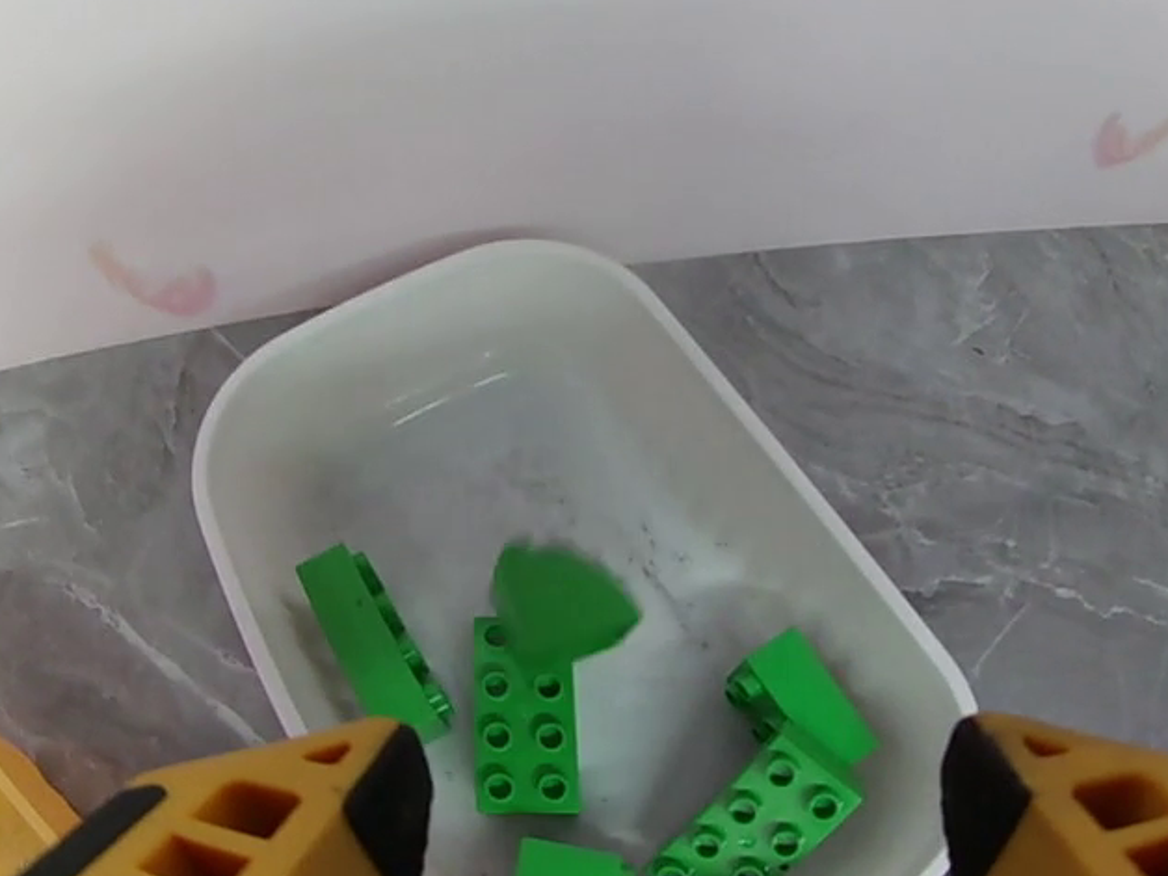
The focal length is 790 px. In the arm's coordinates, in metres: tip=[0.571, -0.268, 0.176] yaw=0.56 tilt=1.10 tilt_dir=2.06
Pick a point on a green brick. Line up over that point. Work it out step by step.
Green brick: at (523, 703)
Going straight down, the gripper lands at: (615, 817)
Gap right in the picture ~ -0.031 m
Gap up in the picture ~ 0.032 m
Picture right, in the arm's axes = (cos(yaw), sin(yaw)) = (cos(0.56), sin(0.56)) = (0.847, 0.531)
Picture up, in the arm's axes = (-sin(yaw), cos(yaw)) = (-0.531, 0.847)
Move = gap right * picture right + gap up * picture up = -0.031 * (0.847, 0.531) + 0.032 * (-0.531, 0.847) = (-0.043, 0.011) m
New position = tip + move = (0.571, -0.268) + (-0.043, 0.011) = (0.528, -0.257) m
Distance to move = sqrt((-0.043)**2 + 0.011**2) = 0.044 m
Already lined up (within 0.02 m)? 0.044 >= 0.02, so no
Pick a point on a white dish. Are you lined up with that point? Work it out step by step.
White dish: at (514, 389)
Going straight down, the gripper lands at: (615, 817)
Gap right in the picture ~ -0.047 m
Gap up in the picture ~ 0.153 m
Picture right, in the arm's axes = (cos(yaw), sin(yaw)) = (cos(0.56), sin(0.56)) = (0.847, 0.531)
Picture up, in the arm's axes = (-sin(yaw), cos(yaw)) = (-0.531, 0.847)
Move = gap right * picture right + gap up * picture up = -0.047 * (0.847, 0.531) + 0.153 * (-0.531, 0.847) = (-0.121, 0.105) m
New position = tip + move = (0.571, -0.268) + (-0.121, 0.105) = (0.450, -0.163) m
Distance to move = sqrt((-0.121)**2 + 0.105**2) = 0.160 m
Lined up (within 0.02 m)? 0.160 >= 0.02, so no
